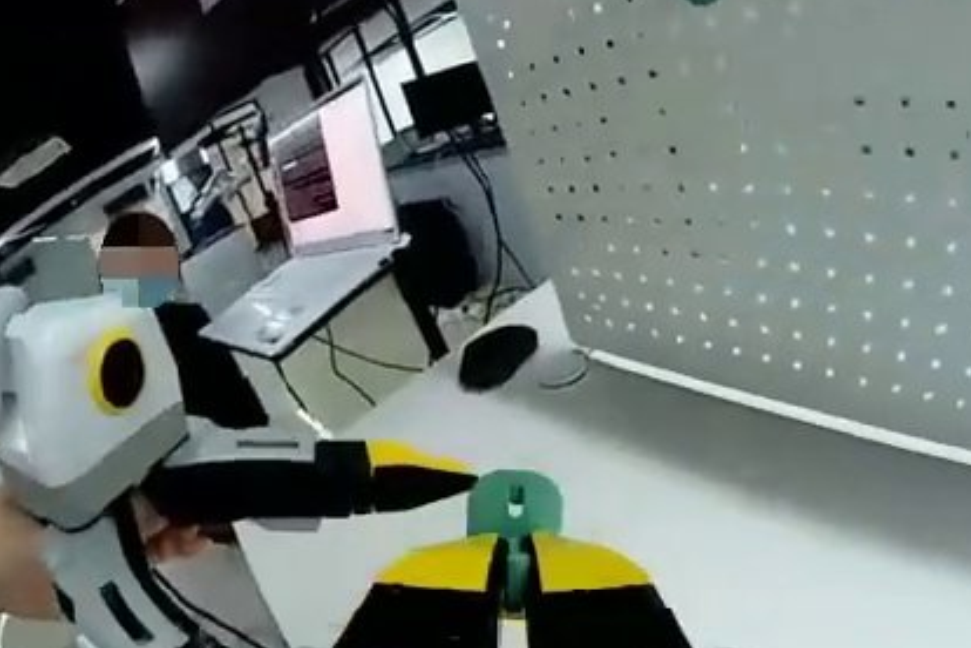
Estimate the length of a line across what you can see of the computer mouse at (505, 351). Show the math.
Real size ≈ 9.7 cm
Edge pixels: (457, 376), (537, 336)
Size in the image = √((537 − 457)² + (376 − 336)²) = 89 px
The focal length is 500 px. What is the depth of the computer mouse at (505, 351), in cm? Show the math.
Distance = focal length × real size ÷ size in the image = 500 × 9.7 ÷ 89 = 54.5 cm
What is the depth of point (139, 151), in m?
4.44
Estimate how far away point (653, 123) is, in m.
0.30
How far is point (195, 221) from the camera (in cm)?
382.4
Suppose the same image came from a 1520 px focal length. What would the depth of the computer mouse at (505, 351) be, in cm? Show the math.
Distance = focal length × real size ÷ size in the image = 1520 × 9.7 ÷ 89 = 165.7 cm
